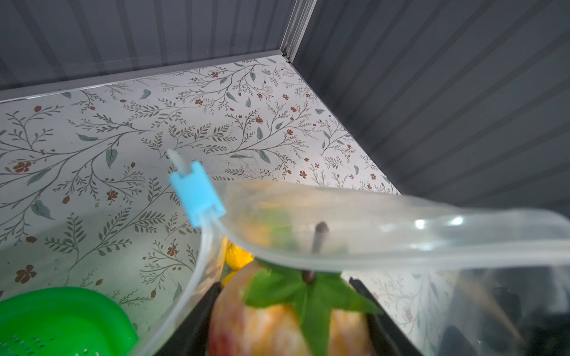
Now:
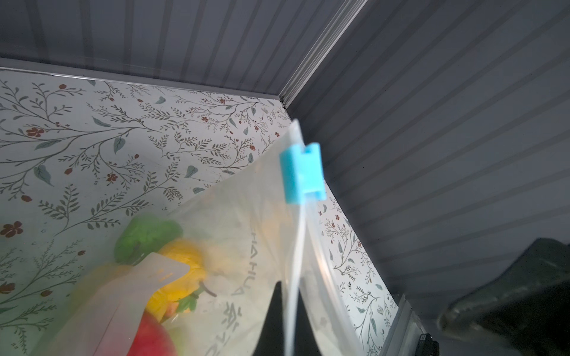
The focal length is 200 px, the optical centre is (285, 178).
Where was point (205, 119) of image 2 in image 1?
[199, 102]
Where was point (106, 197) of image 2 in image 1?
[111, 217]
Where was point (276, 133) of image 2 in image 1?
[284, 96]
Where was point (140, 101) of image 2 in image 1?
[123, 101]
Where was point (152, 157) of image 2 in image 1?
[150, 161]
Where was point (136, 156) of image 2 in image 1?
[132, 164]
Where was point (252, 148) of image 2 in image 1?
[259, 121]
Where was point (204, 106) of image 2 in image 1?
[195, 86]
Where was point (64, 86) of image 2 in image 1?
[39, 108]
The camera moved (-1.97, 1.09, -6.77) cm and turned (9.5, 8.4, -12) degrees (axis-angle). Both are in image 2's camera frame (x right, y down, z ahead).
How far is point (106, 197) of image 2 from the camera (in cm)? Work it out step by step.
Same point in image 1: (111, 217)
Lens distortion: small
Without the rotation = (111, 217) rotated by (-9.5, -8.4, 12) degrees = (34, 213)
Disparity in x = 34 - 106 = -72 px
Pixels from centre = 34 - 285 = -251 px
Depth = (focal length × move right - pixels from centre × move ahead) / disparity = (200 × (-1.97) - (-251) × (-6.77)) / (-72) = (-394 - 1699.27) / (-72) = -2093.27 / (-72) = 29.1 cm
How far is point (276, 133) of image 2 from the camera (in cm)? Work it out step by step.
Same point in image 1: (284, 96)
Lens distortion: small
Without the rotation = (284, 96) rotated by (-9.5, -8.4, 12) degrees = (268, 131)
Disparity in x = 268 - 276 = -8 px, too small to triangulate
Depth by eye ≈ 60.5 cm
